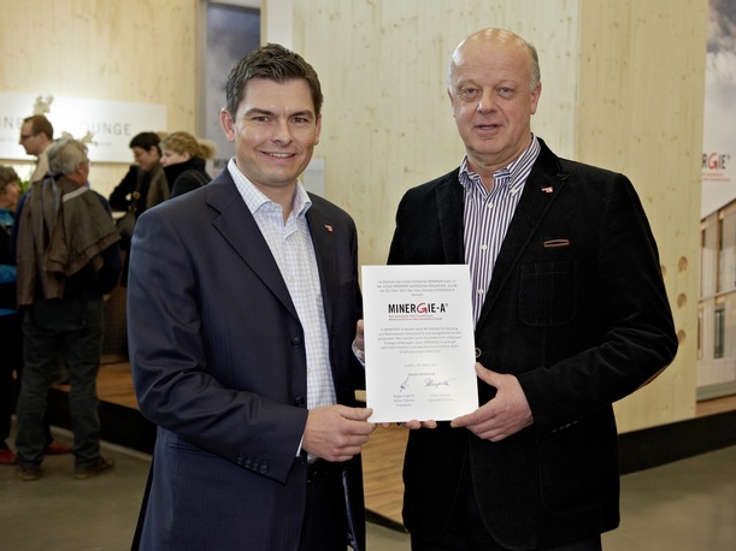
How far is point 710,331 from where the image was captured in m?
6.69

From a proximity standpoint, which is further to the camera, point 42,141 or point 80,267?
point 42,141

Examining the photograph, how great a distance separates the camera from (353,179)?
6246 mm

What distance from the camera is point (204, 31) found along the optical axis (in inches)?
424

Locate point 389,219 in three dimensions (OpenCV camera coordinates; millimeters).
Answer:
(146, -378, 6074)

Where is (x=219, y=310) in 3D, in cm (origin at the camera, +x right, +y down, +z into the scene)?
(-33, 8, 198)

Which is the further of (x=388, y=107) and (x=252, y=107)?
(x=388, y=107)

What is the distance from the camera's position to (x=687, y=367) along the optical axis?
562cm

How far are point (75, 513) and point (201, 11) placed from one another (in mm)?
7399

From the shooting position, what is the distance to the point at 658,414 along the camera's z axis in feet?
17.9

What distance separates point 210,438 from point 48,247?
3.54m

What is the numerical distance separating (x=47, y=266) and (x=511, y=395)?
3.66 meters

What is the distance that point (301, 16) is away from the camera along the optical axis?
21.1 ft

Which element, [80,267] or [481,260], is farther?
[80,267]

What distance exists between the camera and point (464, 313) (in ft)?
6.87

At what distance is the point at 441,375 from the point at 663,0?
3.96 meters

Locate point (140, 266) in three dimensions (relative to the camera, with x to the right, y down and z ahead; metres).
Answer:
(-0.50, -0.02, 2.00)

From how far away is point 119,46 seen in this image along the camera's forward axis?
1020 centimetres

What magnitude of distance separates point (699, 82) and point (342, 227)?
394 cm

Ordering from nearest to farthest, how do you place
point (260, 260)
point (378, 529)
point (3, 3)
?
point (260, 260) → point (378, 529) → point (3, 3)

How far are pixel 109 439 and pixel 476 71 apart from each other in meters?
4.86

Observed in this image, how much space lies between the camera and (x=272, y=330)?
200 centimetres

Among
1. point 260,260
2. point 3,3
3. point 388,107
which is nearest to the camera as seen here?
point 260,260
